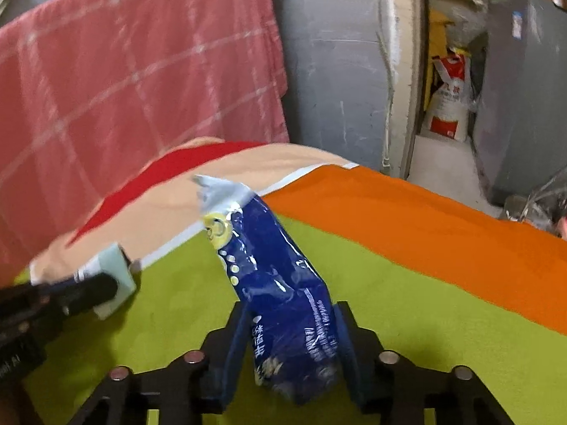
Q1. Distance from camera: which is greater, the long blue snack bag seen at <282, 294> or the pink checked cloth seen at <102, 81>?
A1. Between the long blue snack bag seen at <282, 294> and the pink checked cloth seen at <102, 81>, the more distant from the lens is the pink checked cloth.

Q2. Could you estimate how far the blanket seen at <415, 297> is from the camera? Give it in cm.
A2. The blanket seen at <415, 297> sits 11.4 cm from the camera.

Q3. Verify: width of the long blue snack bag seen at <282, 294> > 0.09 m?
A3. No.

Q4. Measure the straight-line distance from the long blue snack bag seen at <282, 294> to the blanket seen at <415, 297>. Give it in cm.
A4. Going straight from the long blue snack bag seen at <282, 294> to the blanket seen at <415, 297> covers 6.6 cm.

